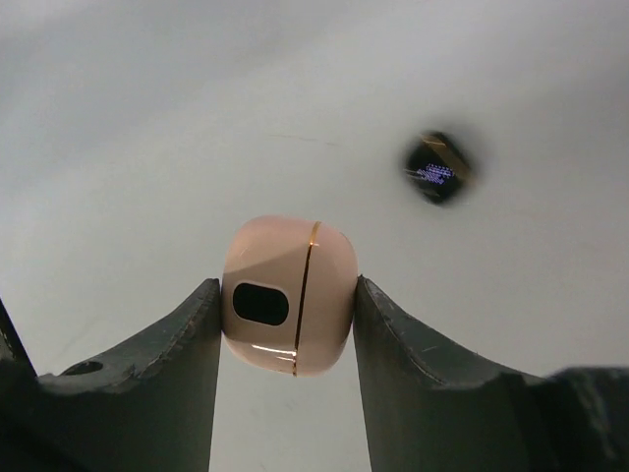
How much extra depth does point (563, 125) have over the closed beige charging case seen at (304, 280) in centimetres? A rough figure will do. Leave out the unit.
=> 21
